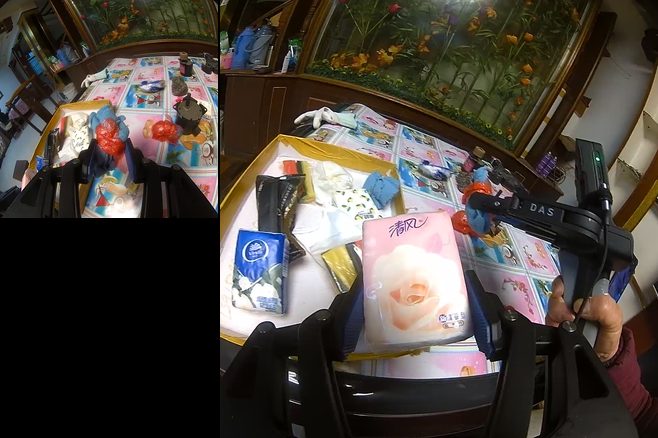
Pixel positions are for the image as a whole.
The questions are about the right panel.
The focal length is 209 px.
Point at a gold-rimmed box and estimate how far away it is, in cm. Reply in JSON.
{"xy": [332, 147], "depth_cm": 32.7}
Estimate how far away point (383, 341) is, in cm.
8.7
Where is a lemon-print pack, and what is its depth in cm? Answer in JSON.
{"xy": [356, 202], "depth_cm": 27.2}
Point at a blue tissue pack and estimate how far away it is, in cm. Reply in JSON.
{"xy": [258, 269], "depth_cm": 13.8}
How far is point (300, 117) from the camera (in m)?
0.443
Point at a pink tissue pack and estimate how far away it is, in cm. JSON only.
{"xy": [413, 269], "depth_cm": 10.3}
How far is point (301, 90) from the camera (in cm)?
108.0
